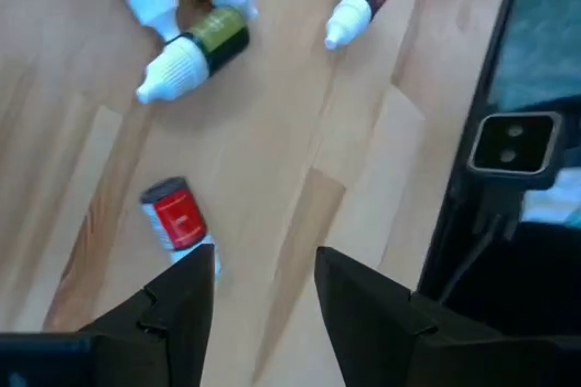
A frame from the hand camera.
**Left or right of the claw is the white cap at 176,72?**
Left.

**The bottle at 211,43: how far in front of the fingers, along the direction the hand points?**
1.9 inches.

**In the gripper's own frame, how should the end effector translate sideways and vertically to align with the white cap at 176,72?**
Left 1.3 inches and up 2.2 inches.

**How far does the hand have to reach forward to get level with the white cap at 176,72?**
1.7 inches.

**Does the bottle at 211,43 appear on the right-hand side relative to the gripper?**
No.

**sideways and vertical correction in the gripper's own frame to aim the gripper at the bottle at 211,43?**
Left 0.8 inches and up 2.6 inches.

